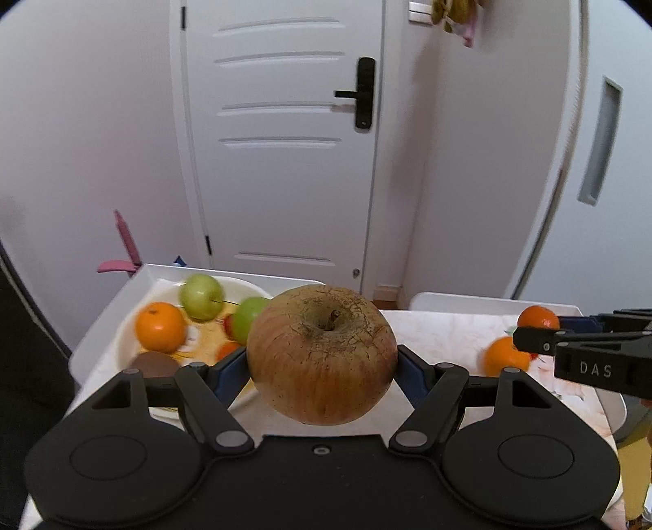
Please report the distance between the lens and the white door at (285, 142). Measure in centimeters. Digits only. 111
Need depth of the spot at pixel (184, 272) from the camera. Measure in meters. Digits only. 0.40
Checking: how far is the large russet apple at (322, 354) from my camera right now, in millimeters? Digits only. 116
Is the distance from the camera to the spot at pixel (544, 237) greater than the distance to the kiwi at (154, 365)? yes
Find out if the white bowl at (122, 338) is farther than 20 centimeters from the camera yes
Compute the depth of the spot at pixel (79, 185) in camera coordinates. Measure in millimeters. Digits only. 644
